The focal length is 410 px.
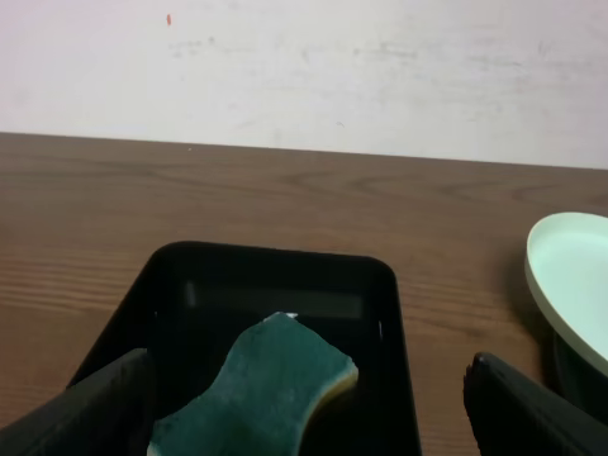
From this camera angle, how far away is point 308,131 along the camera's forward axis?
1.930 feet

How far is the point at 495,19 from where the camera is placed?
1.644 feet

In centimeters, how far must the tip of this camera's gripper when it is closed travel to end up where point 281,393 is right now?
14.9

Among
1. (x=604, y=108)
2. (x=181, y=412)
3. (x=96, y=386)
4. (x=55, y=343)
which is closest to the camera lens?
(x=96, y=386)

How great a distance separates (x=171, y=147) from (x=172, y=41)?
0.140m

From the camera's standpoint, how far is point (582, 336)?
260 millimetres

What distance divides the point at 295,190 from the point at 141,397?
41.4 cm

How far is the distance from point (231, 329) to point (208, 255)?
6.0cm

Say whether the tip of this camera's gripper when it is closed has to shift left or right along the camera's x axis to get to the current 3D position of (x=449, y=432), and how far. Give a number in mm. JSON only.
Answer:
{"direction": "right", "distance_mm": 87}

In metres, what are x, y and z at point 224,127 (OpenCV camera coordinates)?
(-0.113, -0.144, 0.592)

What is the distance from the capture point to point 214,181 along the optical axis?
1.665 feet

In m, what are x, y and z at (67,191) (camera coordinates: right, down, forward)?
(-0.268, -0.041, 0.469)

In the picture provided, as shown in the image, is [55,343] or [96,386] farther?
[55,343]

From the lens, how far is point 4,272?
0.347 metres

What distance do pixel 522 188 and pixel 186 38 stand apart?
1.563 ft

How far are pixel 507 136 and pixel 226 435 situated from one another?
55.0 cm

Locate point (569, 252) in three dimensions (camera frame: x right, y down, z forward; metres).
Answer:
(0.233, 0.022, 0.355)

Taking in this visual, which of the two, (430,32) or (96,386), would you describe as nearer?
(96,386)

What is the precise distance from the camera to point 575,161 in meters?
0.597

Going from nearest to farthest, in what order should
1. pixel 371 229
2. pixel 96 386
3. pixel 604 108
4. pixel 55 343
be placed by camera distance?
pixel 96 386 < pixel 55 343 < pixel 371 229 < pixel 604 108

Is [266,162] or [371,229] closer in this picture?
[371,229]

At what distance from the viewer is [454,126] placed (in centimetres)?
57.4

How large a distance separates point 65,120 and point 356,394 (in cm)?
57.4

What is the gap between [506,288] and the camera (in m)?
0.361

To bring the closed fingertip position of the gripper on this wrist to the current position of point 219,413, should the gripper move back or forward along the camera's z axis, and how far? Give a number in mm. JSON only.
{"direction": "forward", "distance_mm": 123}

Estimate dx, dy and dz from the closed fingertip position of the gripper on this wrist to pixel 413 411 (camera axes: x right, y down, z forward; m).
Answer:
(0.059, 0.065, 0.126)

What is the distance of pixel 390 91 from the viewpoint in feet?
1.812
